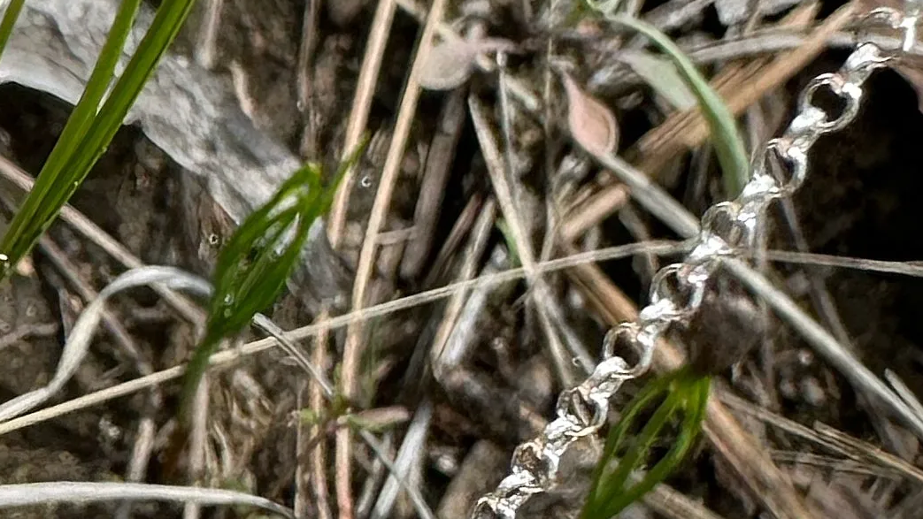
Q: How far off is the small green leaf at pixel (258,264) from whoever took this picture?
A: approximately 14.1 cm
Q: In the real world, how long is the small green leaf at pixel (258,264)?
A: approximately 1.8 cm
